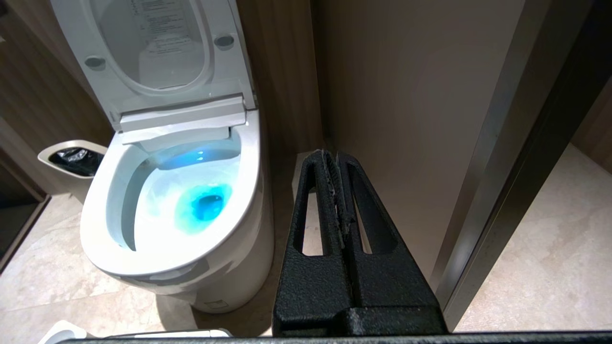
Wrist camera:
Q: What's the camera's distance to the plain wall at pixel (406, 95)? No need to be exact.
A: About 13 in.
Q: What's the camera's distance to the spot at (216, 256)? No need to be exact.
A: About 22 in.
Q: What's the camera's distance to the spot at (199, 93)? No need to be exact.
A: About 31 in.
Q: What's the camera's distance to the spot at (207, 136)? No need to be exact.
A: About 31 in.
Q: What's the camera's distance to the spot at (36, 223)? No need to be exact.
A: About 46 in.
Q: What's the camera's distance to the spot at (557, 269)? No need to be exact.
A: About 32 in.
